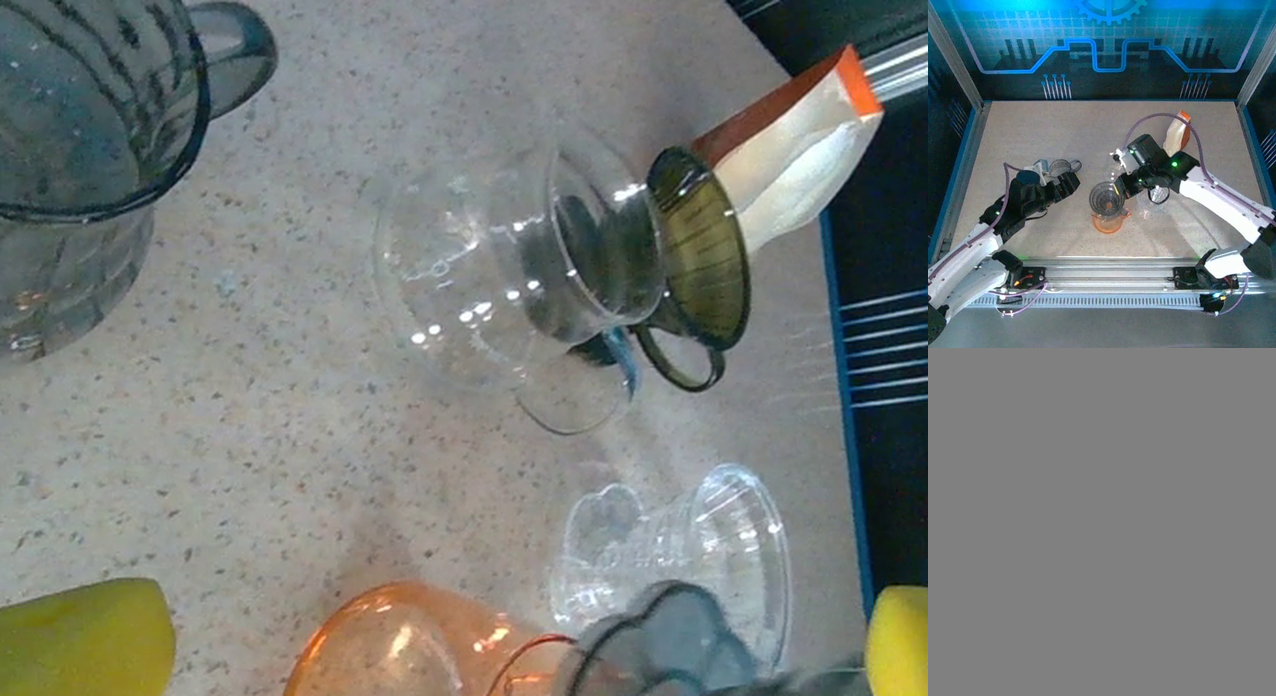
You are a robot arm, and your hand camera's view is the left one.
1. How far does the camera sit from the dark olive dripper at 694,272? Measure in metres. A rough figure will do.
~0.41 m
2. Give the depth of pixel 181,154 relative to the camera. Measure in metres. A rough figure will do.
~0.16 m
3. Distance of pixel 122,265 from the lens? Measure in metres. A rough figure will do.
~0.20 m
